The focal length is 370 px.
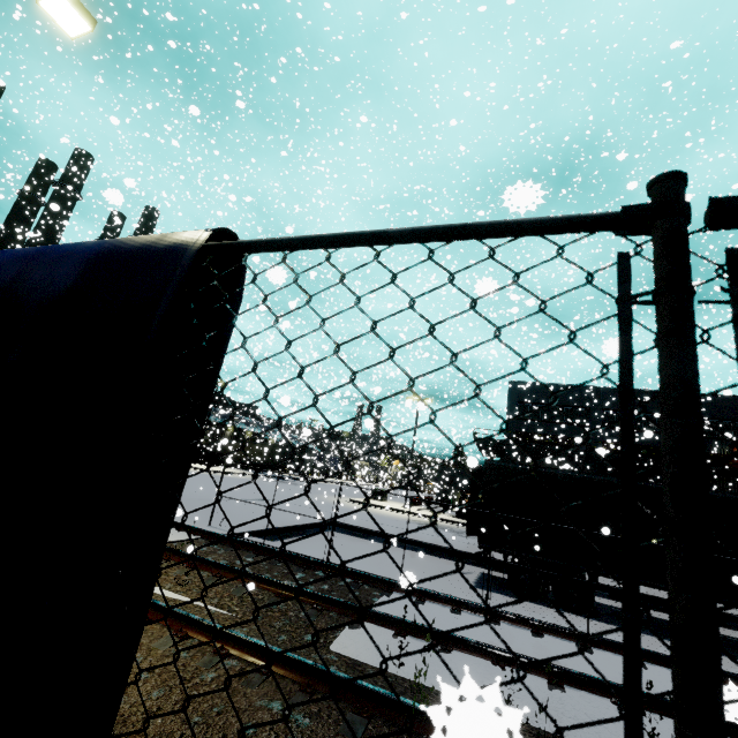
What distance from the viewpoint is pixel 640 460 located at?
107 ft

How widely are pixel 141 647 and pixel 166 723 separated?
4.80 ft

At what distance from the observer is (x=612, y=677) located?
18.8ft

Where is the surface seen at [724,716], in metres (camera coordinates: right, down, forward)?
(0.50, 0.48, 0.51)

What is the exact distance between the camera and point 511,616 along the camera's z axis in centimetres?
729

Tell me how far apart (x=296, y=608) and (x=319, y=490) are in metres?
35.0

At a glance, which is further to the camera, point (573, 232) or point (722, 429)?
point (722, 429)

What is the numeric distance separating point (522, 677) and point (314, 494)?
3554 centimetres

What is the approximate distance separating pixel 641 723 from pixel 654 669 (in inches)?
338

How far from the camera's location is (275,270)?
252cm

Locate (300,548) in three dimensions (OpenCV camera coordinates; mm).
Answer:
(-2143, 5600, 11523)

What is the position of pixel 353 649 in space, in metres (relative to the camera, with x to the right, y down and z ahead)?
(-0.22, 4.04, 5.31)

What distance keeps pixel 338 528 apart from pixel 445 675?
14.0 meters

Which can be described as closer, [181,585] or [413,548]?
[181,585]

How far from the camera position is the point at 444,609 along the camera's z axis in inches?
295

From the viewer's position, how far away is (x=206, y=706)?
140 inches

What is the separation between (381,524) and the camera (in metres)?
19.1

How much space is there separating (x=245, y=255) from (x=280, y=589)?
722cm

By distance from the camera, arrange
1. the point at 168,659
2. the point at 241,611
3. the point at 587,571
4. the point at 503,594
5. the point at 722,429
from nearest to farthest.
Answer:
the point at 587,571 < the point at 168,659 < the point at 241,611 < the point at 503,594 < the point at 722,429

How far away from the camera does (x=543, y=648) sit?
21.0 feet

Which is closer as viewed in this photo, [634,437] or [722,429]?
[634,437]

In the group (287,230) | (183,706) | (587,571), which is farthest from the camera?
(287,230)

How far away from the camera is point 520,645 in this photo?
636 centimetres
